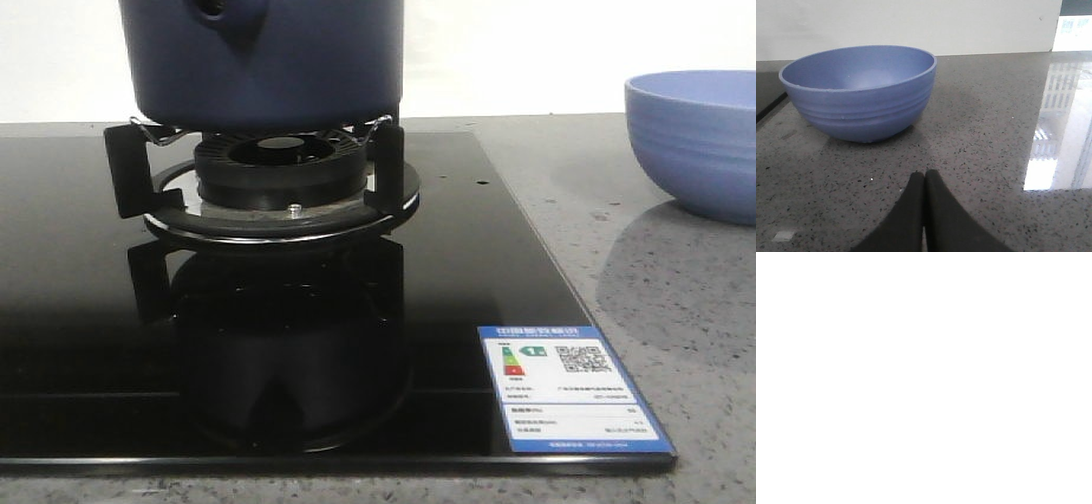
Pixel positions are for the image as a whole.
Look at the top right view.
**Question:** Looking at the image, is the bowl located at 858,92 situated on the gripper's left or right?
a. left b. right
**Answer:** a.

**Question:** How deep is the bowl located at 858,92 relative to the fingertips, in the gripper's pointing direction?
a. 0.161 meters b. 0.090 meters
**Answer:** b.

